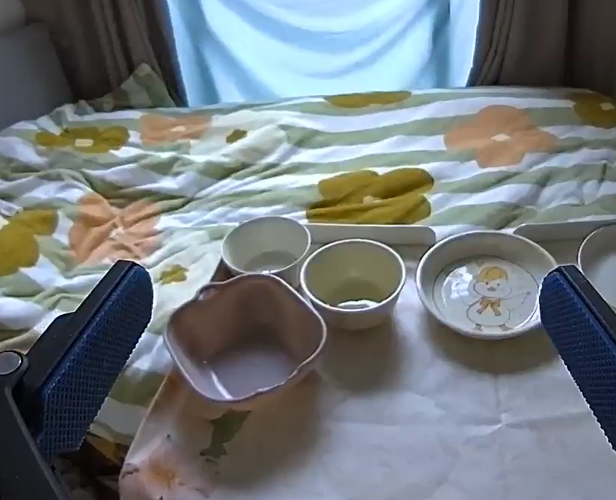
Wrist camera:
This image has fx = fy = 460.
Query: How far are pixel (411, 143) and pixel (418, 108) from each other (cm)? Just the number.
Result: 16.8
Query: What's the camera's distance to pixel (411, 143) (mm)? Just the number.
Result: 1162
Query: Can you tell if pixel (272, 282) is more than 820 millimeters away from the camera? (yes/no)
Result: no
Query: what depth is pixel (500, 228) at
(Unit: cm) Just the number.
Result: 89.8
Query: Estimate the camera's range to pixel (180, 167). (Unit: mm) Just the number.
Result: 1167
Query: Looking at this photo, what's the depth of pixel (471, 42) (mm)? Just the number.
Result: 1461
